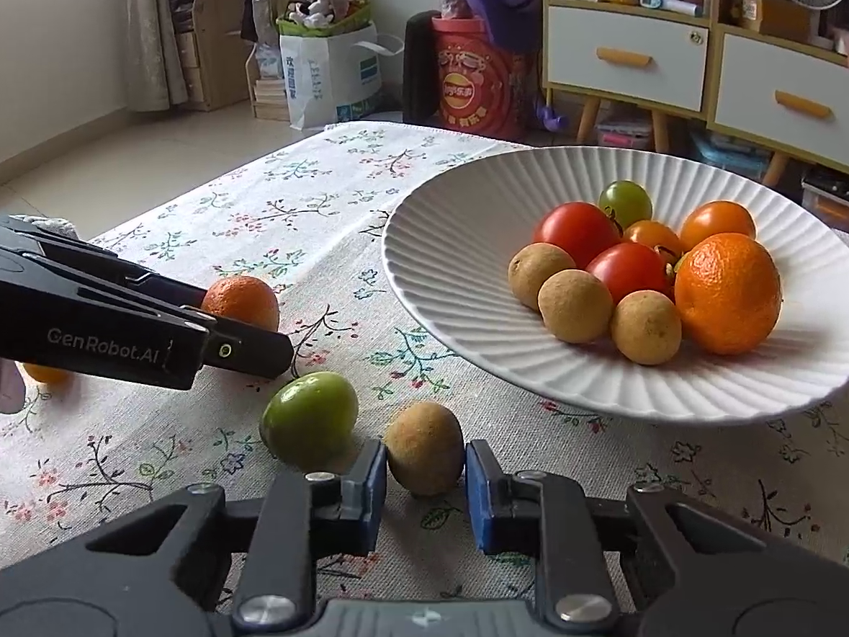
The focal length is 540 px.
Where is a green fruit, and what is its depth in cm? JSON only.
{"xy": [310, 419], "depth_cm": 16.2}
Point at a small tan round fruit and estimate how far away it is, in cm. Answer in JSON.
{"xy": [574, 302], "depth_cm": 17.4}
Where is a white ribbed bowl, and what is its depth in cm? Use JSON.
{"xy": [454, 233], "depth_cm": 23.2}
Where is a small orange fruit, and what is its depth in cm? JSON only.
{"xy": [726, 292], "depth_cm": 15.5}
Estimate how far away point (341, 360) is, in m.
0.217
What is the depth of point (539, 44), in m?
1.156
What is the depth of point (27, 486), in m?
0.162
